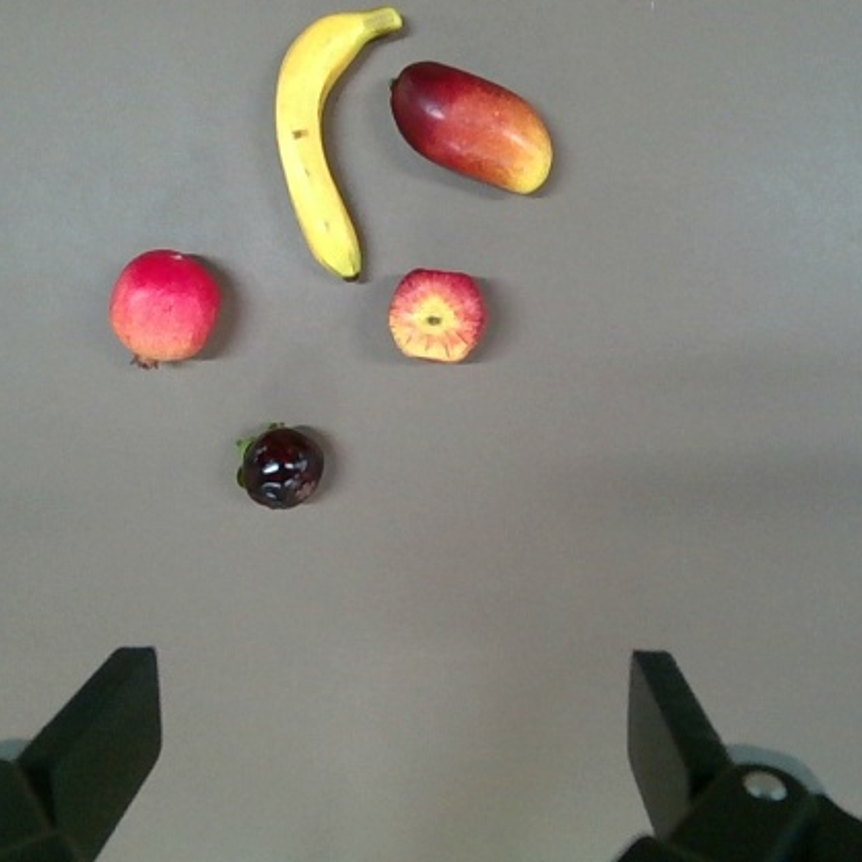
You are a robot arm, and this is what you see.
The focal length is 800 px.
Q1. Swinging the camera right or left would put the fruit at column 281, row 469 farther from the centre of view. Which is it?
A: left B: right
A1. B

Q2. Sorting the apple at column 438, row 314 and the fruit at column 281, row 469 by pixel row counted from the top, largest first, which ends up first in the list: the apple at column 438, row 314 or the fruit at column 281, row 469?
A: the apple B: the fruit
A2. B

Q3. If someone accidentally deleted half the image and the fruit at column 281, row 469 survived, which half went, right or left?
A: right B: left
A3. A

